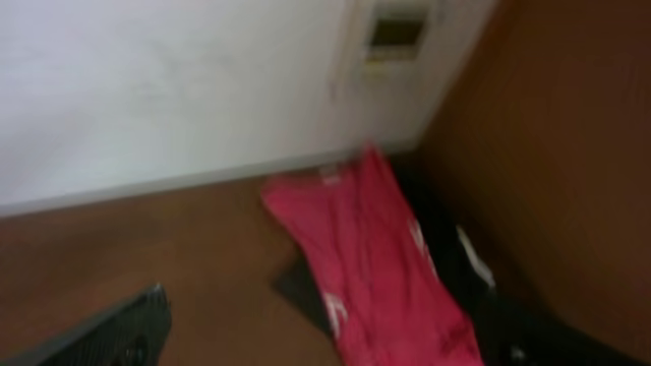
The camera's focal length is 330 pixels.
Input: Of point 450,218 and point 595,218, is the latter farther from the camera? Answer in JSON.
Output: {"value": false}
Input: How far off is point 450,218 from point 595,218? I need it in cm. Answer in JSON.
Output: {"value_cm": 17.8}
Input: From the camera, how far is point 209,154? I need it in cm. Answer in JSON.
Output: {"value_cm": 43.8}
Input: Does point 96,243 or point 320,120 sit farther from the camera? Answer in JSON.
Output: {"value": "point 320,120"}
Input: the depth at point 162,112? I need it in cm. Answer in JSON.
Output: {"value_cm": 36.5}
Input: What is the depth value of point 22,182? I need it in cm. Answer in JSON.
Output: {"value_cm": 36.0}
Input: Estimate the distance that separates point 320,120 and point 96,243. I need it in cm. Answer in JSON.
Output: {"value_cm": 32.2}
